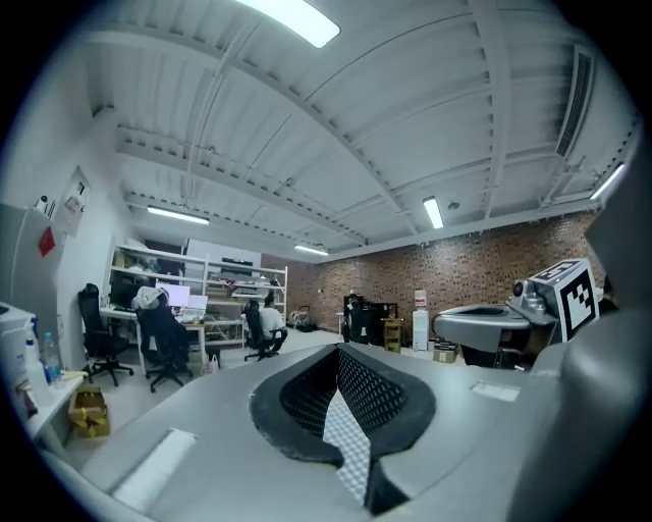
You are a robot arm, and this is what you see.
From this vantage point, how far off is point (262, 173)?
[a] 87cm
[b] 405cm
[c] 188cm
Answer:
c
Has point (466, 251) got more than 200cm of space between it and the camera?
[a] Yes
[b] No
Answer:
a
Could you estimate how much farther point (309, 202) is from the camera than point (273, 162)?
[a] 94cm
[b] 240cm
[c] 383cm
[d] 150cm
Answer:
a
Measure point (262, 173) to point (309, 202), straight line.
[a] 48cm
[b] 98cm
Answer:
b
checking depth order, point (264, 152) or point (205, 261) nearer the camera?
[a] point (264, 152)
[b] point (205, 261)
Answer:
a
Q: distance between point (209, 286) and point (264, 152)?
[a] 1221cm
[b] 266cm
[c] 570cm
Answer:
b
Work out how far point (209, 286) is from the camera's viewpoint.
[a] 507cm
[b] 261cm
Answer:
b
